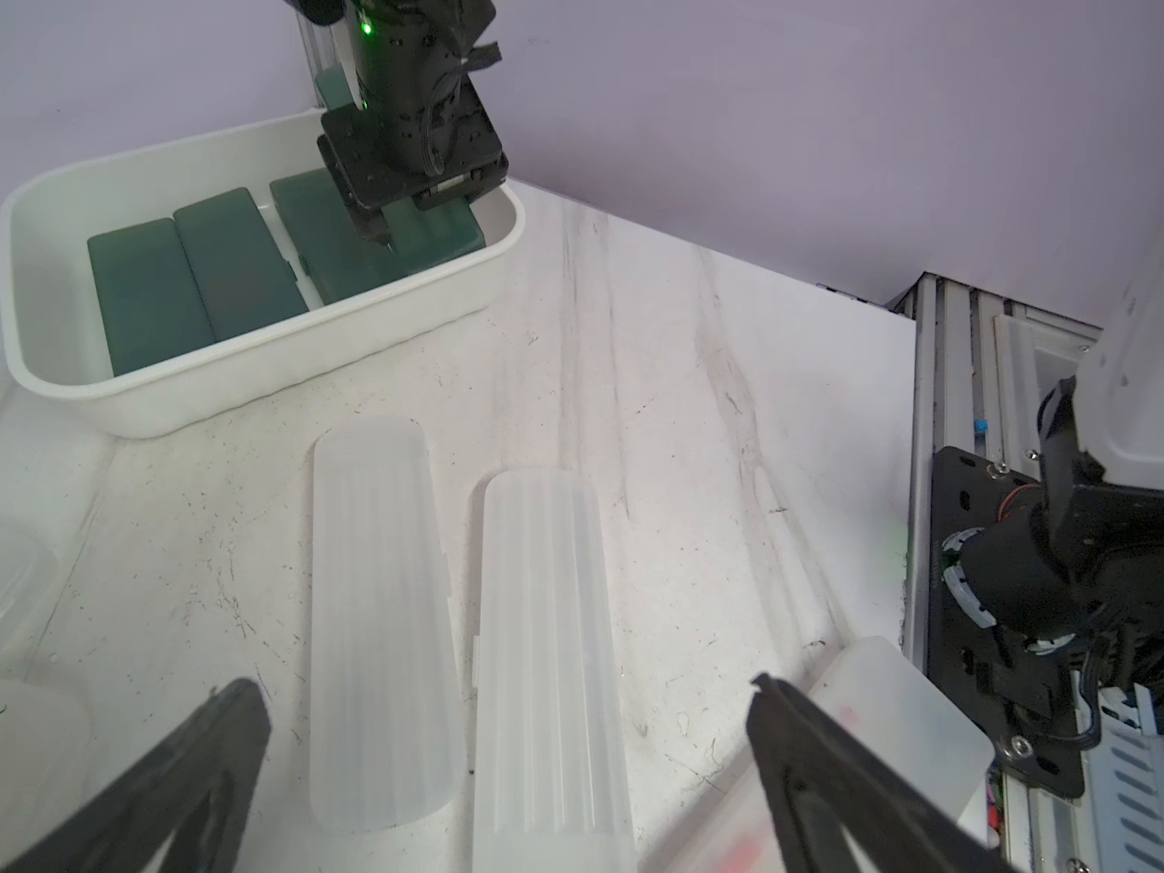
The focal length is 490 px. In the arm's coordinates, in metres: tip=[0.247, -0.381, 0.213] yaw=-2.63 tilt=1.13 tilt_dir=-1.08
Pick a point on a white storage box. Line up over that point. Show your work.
White storage box: at (252, 364)
Where the gripper would land: (503, 785)
Error right in the image: about -0.171 m
Error up in the image: about 0.215 m
Image right, in the arm's axes = (cos(yaw), sin(yaw)) = (cos(-2.63), sin(-2.63)) = (-0.872, -0.490)
Image up, in the arm's axes = (-sin(yaw), cos(yaw)) = (0.490, -0.872)
Move = error right * image right + error up * image up = -0.171 * (-0.872, -0.490) + 0.215 * (0.490, -0.872) = (0.254, -0.104) m
New position = tip + move = (0.247, -0.381) + (0.254, -0.104) = (0.501, -0.485) m
Length of the move = sqrt(0.254^2 + (-0.104)^2) = 0.274 m
Already lined up (within 0.02 m)? 0.274 >= 0.02, so no
